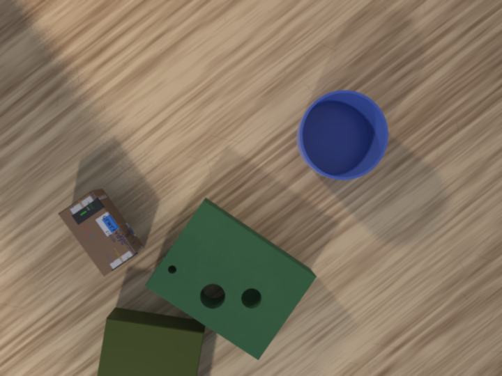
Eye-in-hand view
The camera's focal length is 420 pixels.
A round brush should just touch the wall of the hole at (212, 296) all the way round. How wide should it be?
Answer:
2.1 cm
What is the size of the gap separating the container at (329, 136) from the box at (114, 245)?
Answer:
15.7 cm
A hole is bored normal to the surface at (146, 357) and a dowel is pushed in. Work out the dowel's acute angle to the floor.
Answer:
90 deg
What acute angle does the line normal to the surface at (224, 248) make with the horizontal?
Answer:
90 deg
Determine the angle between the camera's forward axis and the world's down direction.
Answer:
4 deg
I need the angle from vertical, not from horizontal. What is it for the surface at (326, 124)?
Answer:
90 deg
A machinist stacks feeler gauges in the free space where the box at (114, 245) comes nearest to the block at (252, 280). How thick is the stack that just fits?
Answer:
1.9 cm
